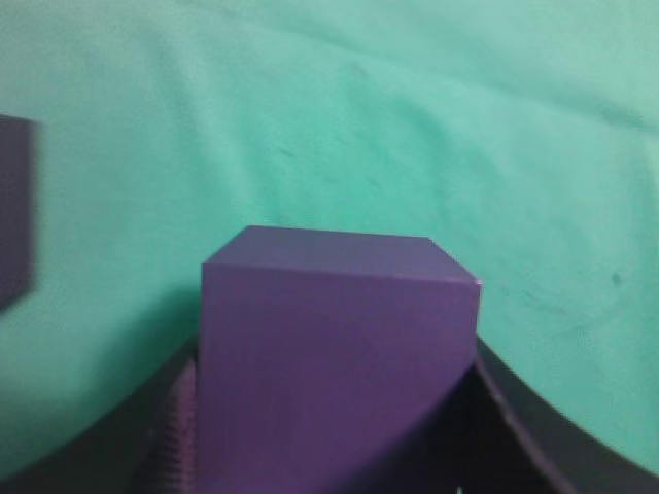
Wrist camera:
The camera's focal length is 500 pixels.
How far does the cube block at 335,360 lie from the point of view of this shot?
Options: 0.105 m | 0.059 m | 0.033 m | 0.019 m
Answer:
0.105 m
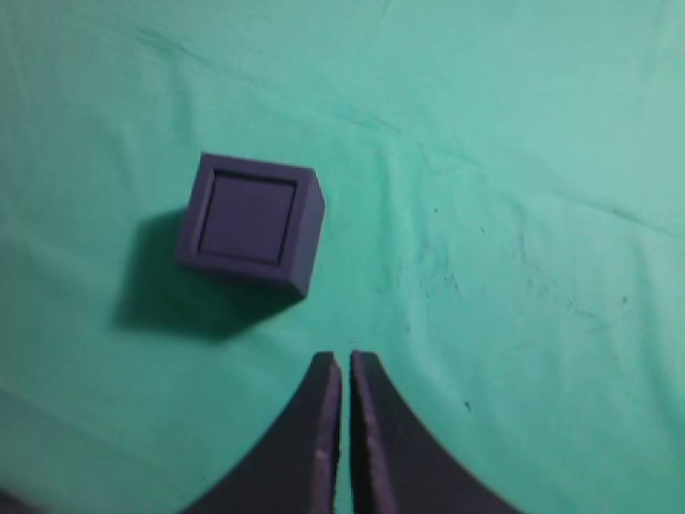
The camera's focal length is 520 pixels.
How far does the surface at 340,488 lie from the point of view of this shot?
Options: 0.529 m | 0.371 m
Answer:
0.371 m
